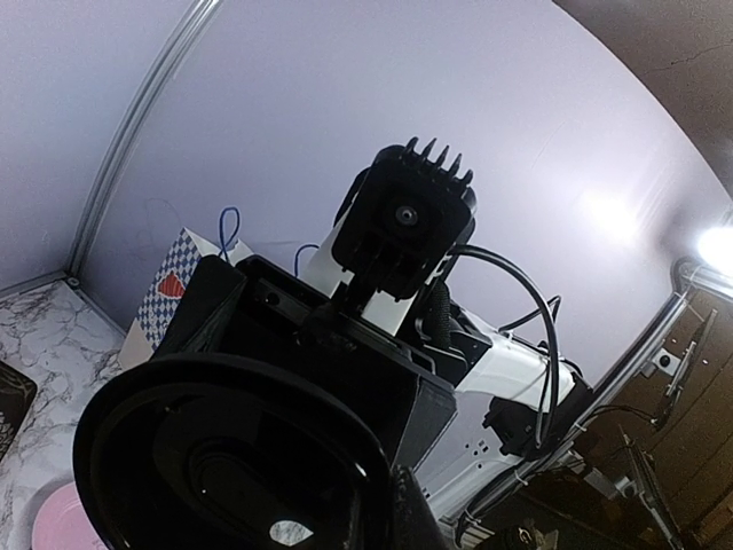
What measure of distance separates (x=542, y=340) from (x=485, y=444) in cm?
25.0

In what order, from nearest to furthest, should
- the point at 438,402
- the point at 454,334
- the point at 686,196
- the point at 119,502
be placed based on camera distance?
1. the point at 119,502
2. the point at 438,402
3. the point at 454,334
4. the point at 686,196

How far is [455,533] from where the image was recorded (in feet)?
2.357

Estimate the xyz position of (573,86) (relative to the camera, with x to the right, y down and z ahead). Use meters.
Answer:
(0.332, -0.326, 0.528)

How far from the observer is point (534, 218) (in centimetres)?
58.5

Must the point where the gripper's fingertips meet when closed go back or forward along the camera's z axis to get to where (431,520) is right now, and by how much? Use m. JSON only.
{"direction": "back", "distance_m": 0.026}

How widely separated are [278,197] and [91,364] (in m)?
0.428

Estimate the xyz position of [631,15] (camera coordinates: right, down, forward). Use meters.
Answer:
(1.321, -1.368, 1.343)

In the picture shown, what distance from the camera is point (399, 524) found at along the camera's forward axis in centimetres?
6.6

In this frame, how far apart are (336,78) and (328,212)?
0.728 ft

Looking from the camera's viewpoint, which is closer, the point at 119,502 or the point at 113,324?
the point at 119,502

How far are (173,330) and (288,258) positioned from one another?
1.717ft

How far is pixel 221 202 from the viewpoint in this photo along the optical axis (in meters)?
0.623

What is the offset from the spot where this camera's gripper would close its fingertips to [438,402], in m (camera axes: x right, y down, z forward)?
(0.025, -0.005, 0.055)

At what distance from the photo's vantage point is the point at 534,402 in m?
0.376

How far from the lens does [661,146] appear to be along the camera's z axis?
1.739 ft

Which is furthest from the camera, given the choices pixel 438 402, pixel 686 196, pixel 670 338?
pixel 670 338

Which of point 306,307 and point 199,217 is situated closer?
point 306,307

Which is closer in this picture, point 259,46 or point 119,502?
point 119,502

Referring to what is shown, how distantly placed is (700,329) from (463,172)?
50.1 cm

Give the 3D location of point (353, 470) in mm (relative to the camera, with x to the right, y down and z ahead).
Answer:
(-4, 42, 79)

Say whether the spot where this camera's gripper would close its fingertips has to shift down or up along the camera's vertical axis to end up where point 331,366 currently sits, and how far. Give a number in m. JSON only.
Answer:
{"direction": "up", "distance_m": 0.019}

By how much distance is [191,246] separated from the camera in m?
0.494

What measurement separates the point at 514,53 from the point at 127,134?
2.296 feet

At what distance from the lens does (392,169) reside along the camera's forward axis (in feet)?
0.378

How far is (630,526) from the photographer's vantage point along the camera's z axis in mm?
2368

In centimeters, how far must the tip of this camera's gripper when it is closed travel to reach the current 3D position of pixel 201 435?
5.1
